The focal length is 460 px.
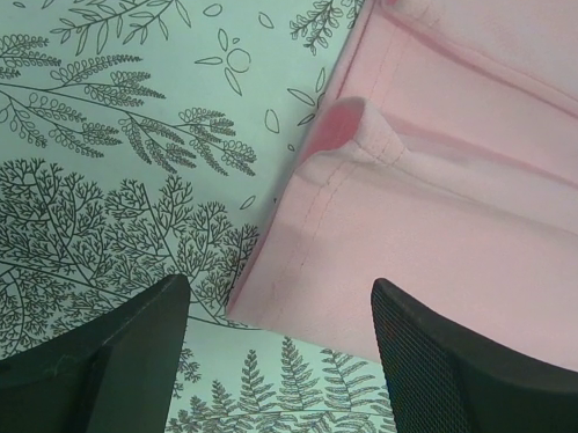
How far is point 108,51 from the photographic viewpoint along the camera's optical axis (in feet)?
0.485

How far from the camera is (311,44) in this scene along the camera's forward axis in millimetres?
163

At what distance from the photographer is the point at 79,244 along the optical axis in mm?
164

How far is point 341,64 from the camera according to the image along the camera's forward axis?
168 mm

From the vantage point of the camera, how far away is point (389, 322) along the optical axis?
0.122 meters

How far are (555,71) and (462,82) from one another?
4.3cm

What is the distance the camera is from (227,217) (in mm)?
174

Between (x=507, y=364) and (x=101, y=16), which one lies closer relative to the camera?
(x=507, y=364)

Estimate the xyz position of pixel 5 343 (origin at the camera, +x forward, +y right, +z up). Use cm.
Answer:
(16.7, -10.8, -4.8)

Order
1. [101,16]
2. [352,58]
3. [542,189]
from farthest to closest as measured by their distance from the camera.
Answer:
[542,189] > [352,58] > [101,16]

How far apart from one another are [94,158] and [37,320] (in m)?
0.067

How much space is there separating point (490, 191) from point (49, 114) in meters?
0.177

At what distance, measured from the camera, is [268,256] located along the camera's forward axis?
0.576 feet

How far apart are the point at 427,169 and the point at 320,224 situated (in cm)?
4.9

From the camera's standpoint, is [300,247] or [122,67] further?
[300,247]

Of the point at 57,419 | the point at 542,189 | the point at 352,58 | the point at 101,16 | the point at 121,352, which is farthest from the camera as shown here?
the point at 542,189

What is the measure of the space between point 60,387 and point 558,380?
0.242ft

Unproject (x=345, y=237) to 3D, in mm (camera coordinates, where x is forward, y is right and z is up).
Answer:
(189, 24, -9)

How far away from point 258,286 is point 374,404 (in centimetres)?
9.7

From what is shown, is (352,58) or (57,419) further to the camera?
(352,58)

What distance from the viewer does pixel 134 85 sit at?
153mm

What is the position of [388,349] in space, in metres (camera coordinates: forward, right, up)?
(0.124, 0.027, -0.036)

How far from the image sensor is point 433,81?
0.179 m
